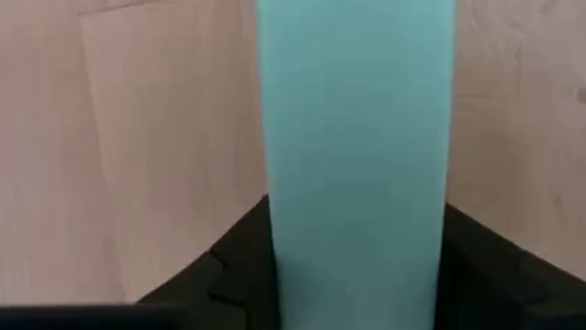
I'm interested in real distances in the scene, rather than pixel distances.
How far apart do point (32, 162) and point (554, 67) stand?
116mm

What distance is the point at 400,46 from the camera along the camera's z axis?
0.064 meters

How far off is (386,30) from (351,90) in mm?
10

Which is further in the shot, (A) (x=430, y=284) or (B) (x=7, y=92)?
(B) (x=7, y=92)

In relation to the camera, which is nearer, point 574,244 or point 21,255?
point 574,244

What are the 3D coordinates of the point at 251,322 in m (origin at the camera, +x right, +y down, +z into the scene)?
(-0.006, 0.022, 0.064)

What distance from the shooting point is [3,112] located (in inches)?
4.19

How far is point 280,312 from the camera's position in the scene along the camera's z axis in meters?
0.084

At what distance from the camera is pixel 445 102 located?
67 millimetres

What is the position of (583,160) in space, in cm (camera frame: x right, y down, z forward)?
(5.7, -0.1, 8.7)

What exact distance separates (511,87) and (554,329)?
0.049 meters

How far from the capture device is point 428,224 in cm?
7.5

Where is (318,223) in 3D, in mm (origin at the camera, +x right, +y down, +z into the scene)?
(4, 10, 76)

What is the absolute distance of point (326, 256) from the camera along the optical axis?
0.079m

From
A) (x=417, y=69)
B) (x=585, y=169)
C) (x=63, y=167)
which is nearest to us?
(x=417, y=69)

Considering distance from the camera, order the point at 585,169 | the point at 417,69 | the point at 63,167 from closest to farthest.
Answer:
the point at 417,69
the point at 585,169
the point at 63,167

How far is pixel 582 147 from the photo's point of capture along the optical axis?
0.086m

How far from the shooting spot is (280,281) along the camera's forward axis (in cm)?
8.1

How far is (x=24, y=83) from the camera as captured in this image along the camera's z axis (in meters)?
0.104

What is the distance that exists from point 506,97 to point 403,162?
3.2 cm

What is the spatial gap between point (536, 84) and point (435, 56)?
33mm
